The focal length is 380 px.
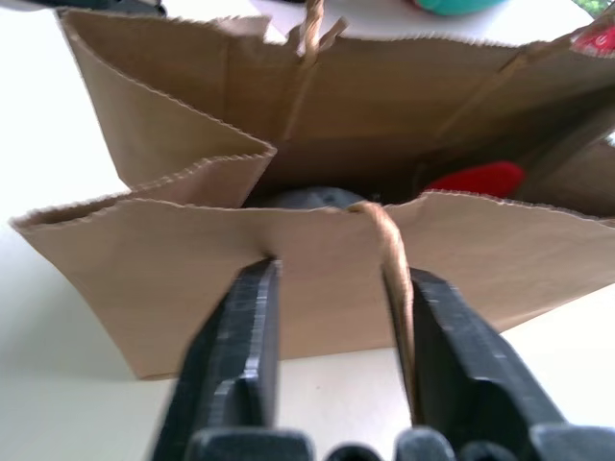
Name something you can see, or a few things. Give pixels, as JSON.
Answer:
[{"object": "red plush toy", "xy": [477, 178]}]

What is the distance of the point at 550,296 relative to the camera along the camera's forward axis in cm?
17.3

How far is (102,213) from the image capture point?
0.074 m

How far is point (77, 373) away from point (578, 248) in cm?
21.7

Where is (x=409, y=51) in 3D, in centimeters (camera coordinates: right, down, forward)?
(3.6, -6.1, 12.5)

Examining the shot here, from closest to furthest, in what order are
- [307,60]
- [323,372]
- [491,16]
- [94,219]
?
[94,219]
[307,60]
[323,372]
[491,16]

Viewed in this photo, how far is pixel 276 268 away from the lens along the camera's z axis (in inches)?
3.58

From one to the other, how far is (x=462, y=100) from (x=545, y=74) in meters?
0.032

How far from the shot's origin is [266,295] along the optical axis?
7.5cm

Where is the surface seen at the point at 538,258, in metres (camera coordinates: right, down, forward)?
(0.086, 0.010, 0.135)

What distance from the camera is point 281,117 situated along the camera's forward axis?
148 millimetres

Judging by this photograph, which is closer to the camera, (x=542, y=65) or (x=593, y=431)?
(x=593, y=431)

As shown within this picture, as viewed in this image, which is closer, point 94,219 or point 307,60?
point 94,219

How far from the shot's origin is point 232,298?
7.3 centimetres

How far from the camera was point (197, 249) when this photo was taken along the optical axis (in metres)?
0.092

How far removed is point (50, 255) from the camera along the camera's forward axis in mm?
82

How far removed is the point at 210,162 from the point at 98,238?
0.101ft

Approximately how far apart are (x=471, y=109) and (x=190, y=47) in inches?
4.91
